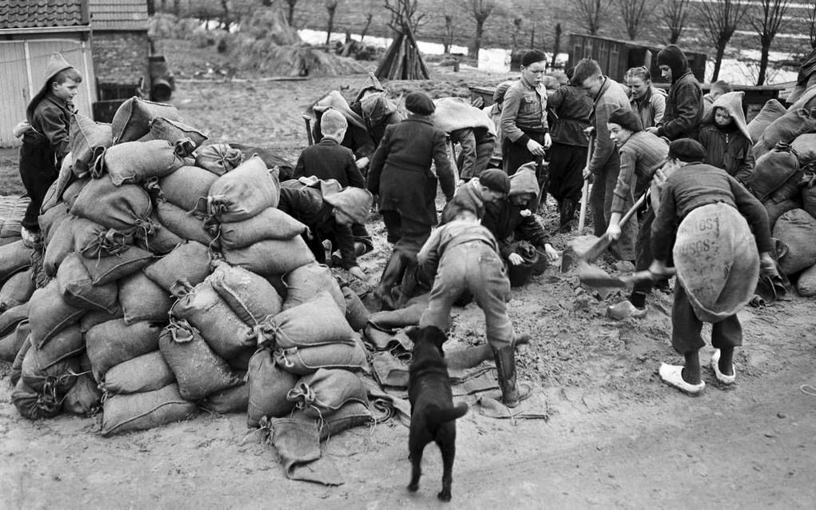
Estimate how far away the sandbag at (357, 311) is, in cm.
630.5
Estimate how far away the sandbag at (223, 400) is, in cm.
535.9
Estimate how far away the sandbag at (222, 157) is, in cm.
609.8
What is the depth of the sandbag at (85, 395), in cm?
541.4
